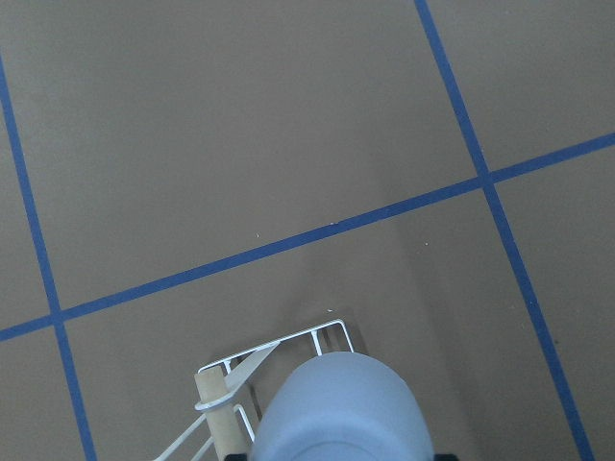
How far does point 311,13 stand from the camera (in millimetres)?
411

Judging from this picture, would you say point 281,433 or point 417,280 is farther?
point 417,280

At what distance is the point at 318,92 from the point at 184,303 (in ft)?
0.74

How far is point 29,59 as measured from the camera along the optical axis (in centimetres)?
43.6

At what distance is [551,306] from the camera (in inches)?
14.51

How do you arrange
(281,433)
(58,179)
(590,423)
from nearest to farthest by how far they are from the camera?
1. (281,433)
2. (590,423)
3. (58,179)

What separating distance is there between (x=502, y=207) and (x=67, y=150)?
40.0 cm

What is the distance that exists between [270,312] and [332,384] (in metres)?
0.22

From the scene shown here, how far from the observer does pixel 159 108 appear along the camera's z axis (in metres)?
0.42

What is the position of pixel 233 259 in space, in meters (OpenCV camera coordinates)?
(-0.067, 0.025, 0.398)

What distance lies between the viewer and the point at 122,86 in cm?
42.3

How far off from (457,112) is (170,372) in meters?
0.34

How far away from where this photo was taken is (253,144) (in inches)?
15.97

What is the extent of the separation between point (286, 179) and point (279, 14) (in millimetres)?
155

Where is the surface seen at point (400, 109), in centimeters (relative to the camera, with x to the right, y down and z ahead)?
(8.2, -10.8, 39.5)

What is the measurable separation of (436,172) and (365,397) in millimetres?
263

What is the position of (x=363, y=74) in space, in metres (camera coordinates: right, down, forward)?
(0.050, -0.142, 0.401)

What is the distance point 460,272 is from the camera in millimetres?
378

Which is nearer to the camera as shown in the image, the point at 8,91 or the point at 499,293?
the point at 499,293

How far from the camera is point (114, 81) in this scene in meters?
0.42

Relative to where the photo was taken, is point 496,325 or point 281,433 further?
point 496,325

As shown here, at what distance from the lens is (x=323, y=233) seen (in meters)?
0.39

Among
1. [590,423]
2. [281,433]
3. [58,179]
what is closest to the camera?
[281,433]
